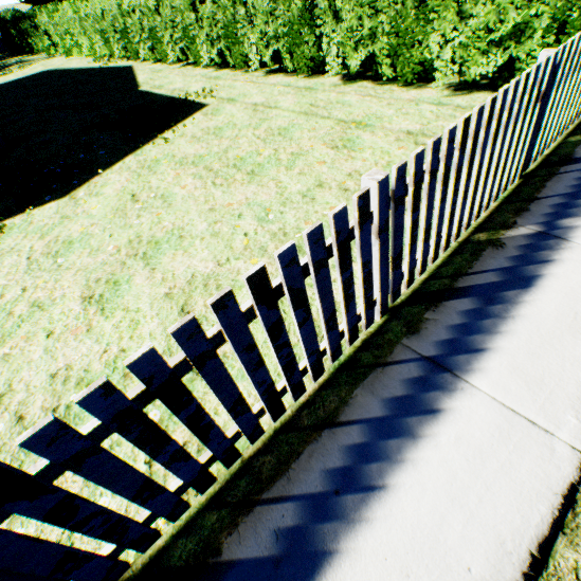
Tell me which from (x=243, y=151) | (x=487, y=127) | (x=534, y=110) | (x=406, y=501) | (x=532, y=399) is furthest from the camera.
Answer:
(x=243, y=151)

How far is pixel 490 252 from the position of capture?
9.74ft

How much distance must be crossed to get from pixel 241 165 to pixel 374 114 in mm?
2581

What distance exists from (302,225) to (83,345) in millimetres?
2549

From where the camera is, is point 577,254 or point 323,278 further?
point 577,254

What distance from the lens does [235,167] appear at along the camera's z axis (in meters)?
5.41

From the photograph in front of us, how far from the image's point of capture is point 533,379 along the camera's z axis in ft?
7.08

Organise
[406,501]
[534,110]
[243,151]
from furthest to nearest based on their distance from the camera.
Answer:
[243,151]
[534,110]
[406,501]

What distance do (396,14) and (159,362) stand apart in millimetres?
7315

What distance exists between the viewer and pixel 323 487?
1998 mm

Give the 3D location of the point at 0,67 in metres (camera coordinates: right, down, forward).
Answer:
(-20.79, -16.08, 24.30)

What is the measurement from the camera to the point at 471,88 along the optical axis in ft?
19.3

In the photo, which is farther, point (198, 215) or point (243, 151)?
point (243, 151)

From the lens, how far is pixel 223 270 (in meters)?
3.67

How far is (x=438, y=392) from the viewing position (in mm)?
2227

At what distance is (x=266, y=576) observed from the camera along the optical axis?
1.78m

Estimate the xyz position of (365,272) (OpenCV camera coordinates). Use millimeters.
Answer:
(509, -126, 2268)

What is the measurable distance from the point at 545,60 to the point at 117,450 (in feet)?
15.2

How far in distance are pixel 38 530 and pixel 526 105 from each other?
491cm

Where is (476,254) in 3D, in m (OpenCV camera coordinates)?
(1.68, -0.33, 2.98)

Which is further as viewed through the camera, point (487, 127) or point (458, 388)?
point (487, 127)

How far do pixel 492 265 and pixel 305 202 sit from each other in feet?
7.56

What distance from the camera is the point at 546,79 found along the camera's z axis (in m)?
2.95
